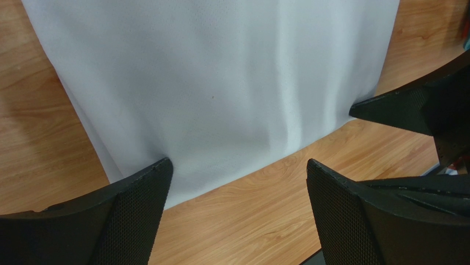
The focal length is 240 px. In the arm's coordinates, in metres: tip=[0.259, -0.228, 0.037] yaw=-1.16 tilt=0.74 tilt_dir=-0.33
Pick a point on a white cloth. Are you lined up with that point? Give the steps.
White cloth: pixel (211, 83)
Spot straight below the gripper: (218, 151)
Gap right in the picture: about -0.006 m
Gap up in the picture: about 0.048 m
Picture right, in the arm's axes = (cos(yaw), sin(yaw)) = (cos(-1.16), sin(-1.16)) = (0.399, -0.917)
Picture up, in the arm's axes = (-sin(yaw), cos(yaw)) = (0.917, 0.399)
Move = gap right * picture right + gap up * picture up = -0.006 * (0.399, -0.917) + 0.048 * (0.917, 0.399) = (0.042, 0.025) m
Target = tip + move = (0.259, -0.228) + (0.042, 0.025) = (0.301, -0.203) m
Distance to move = sqrt(0.042^2 + 0.025^2) = 0.049 m
Lined up (within 0.02 m)? 0.049 >= 0.02, so no
